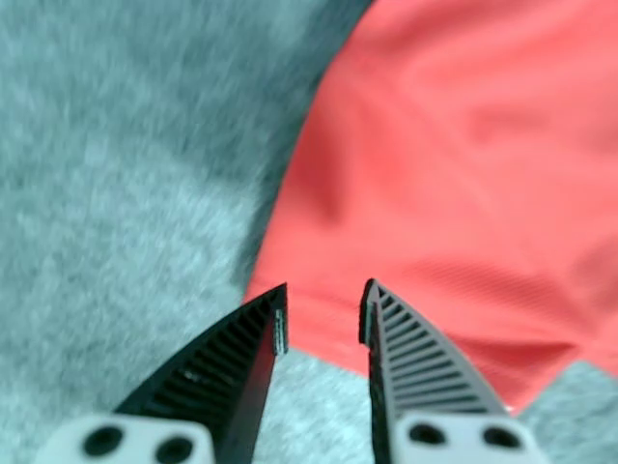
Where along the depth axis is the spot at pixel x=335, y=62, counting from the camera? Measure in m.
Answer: The spot at pixel x=335, y=62 sits about 0.149 m away.
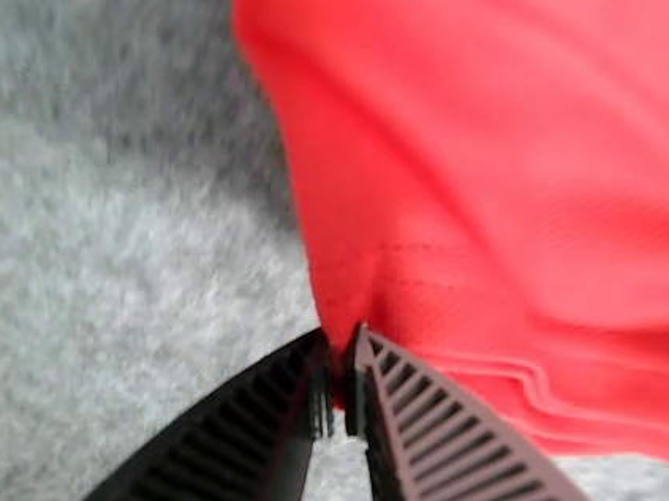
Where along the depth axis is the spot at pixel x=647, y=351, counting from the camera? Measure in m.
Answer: The spot at pixel x=647, y=351 sits about 0.148 m away.
